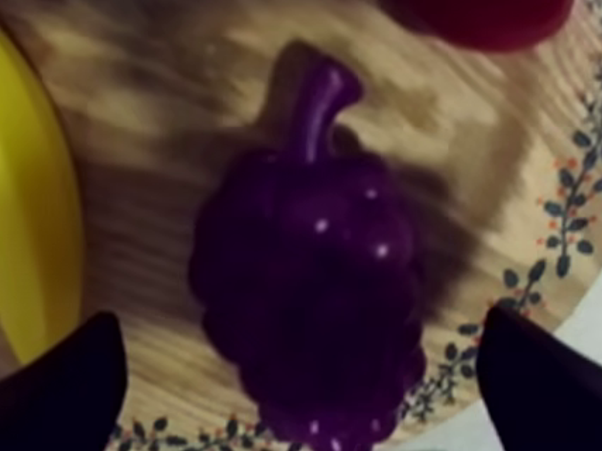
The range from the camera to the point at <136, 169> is 0.170 m.
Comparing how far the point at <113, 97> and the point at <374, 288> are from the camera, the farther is the point at <113, 97>.
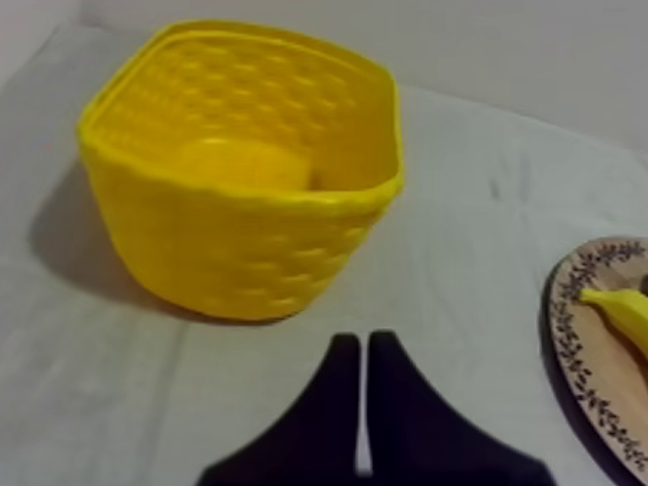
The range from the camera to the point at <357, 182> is 0.395 m.
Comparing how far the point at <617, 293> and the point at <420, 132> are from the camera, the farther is the point at <420, 132>.
